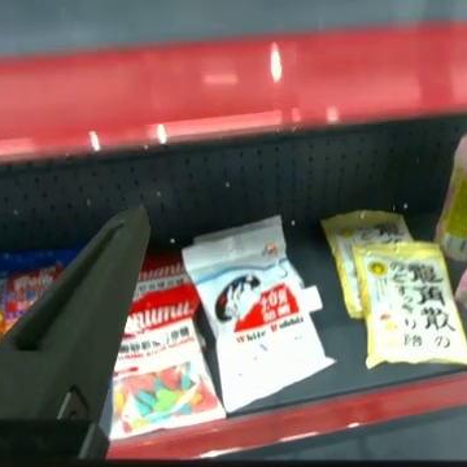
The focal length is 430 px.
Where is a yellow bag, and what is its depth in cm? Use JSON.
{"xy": [411, 317], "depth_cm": 55.1}
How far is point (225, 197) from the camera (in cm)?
63.7
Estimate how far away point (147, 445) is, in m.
0.47
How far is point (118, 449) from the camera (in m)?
0.47
